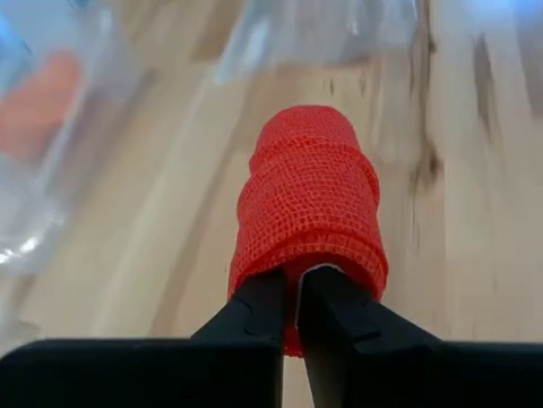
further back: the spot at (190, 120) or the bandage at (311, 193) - The spot at (190, 120).
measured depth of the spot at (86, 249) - 0.238 m.
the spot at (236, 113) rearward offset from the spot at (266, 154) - 0.147 m.
